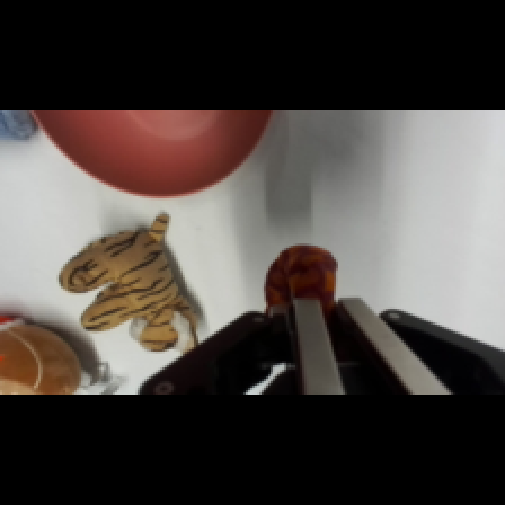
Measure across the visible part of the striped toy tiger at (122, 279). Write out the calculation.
Real size ≈ 10.9 cm
Edge pixels: (109, 235), (142, 345)
Size in the image = √((142 - 109)² + (345 - 235)²) = 115 px
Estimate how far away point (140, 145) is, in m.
0.228
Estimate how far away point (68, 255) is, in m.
0.280
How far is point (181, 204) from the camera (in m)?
0.259
